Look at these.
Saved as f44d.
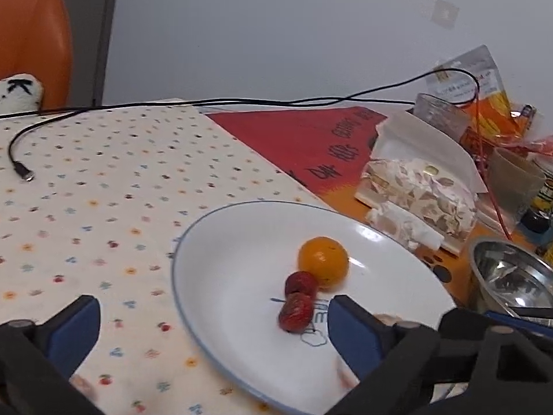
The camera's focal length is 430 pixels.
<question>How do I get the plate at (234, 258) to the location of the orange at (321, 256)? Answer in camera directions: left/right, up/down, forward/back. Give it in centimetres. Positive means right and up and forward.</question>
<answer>6.3, 0.2, -0.9</answer>
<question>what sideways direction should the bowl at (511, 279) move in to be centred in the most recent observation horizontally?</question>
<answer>left</answer>
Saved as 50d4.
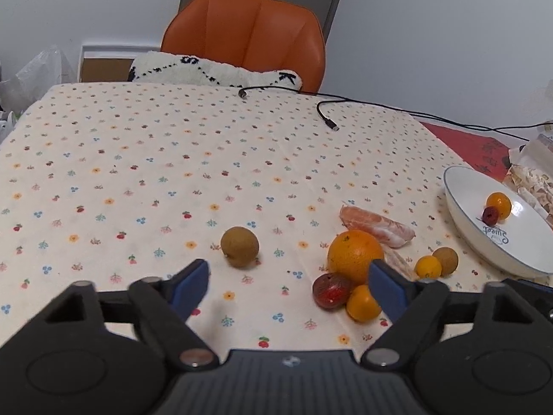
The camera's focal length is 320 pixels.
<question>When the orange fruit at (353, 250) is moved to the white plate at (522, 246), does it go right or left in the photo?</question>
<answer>right</answer>
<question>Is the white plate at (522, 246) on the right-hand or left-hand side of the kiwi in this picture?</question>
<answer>right</answer>
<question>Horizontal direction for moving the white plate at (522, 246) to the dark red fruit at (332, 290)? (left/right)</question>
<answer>left</answer>
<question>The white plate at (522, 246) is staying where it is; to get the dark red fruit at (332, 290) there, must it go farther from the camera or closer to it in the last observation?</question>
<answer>farther</answer>
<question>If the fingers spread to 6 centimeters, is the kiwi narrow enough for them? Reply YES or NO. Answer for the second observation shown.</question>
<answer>YES</answer>
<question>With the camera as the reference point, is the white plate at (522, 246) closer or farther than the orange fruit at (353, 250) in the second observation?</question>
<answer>farther</answer>
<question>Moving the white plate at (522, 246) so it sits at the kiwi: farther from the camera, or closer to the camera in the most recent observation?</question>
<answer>closer</answer>
